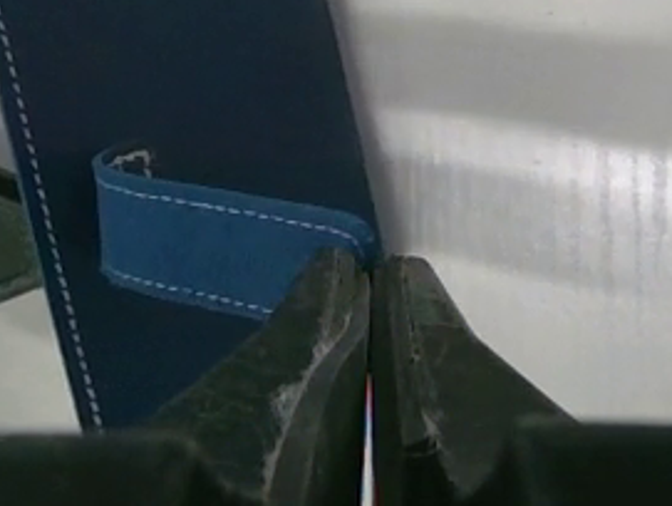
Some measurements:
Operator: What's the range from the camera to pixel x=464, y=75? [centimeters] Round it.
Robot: That's 21 centimeters.
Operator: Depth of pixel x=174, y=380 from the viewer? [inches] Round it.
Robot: Roughly 8 inches.
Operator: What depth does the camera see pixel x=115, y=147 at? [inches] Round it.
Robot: Pixel x=115, y=147 sits about 7 inches away.
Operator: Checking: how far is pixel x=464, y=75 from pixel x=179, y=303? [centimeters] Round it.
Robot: ~8 centimeters
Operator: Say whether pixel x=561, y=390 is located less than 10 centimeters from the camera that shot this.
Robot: No
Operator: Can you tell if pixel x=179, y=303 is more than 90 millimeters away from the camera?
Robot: Yes
